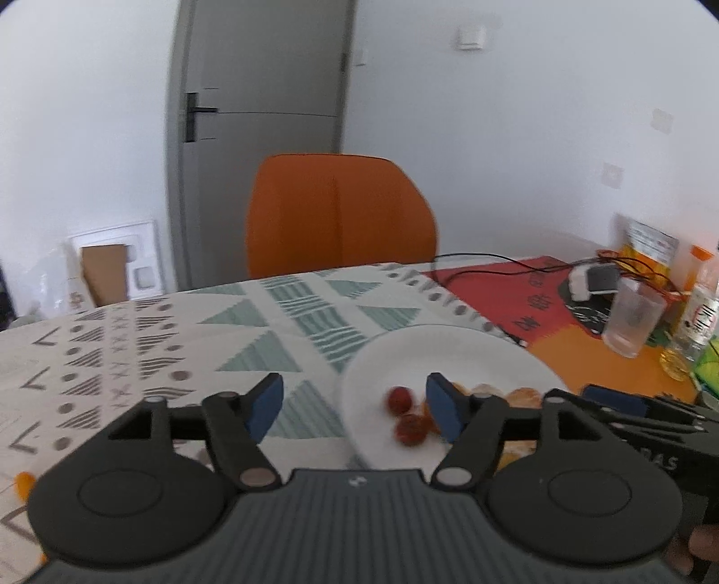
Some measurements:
i need the depth for the white plate located at (449,354)
In meters, please. Number only. Answer: 0.317
What's the z-distance of the spot at (500,140) from the camera, in meters? Number only. Answer: 0.853
Work out how far the spot at (165,287) is from the camera's viewpoint. In meters, please. Number only. Answer: 1.494
Which has the larger depth value, the spot at (485,312) or the spot at (501,224)? Answer: spot at (501,224)
The spot at (190,331) — depth, in meters? Number only. Answer: 0.340
From the camera's point of view, which is nearer: the spot at (413,134) or the spot at (563,321)? Answer: spot at (563,321)
Measure the white plate located at (449,354) to the spot at (500,140), straight line. In meters, please. Number only. Answer: 0.825
How far is the spot at (165,287) located from the spot at (563,321), in meters? Number only. Answer: 1.665
